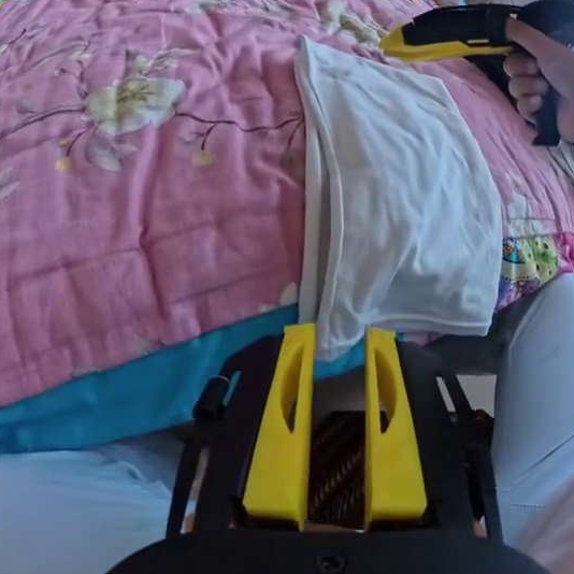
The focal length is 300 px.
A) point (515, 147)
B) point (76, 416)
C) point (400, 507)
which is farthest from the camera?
point (515, 147)

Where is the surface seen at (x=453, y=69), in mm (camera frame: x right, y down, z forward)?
(316, -469, 482)

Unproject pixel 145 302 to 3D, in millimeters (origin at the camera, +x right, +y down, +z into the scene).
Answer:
(-103, 9, 211)

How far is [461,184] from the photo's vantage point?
1.056ft

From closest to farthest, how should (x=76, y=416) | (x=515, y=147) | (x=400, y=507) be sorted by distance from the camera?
(x=400, y=507)
(x=76, y=416)
(x=515, y=147)

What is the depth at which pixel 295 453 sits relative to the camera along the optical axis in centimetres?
6.8

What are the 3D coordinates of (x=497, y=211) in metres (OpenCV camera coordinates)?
(0.270, -0.109, 0.332)

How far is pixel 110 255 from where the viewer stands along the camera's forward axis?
0.21 metres

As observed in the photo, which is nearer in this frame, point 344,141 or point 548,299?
point 344,141

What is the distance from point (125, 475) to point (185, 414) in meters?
0.09

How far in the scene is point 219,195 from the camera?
0.784 feet

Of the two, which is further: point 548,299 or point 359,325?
point 548,299

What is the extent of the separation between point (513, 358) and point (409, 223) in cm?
25.9

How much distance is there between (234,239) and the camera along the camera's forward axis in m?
0.23

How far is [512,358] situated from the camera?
339 millimetres

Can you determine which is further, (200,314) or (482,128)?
(482,128)

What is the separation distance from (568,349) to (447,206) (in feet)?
0.79

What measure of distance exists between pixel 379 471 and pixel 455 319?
31.8 cm

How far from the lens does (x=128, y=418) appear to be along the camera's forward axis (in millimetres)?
221

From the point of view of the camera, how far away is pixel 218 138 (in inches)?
10.09

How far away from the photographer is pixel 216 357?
228 mm

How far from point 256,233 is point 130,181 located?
0.11m

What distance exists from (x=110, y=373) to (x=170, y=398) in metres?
0.05
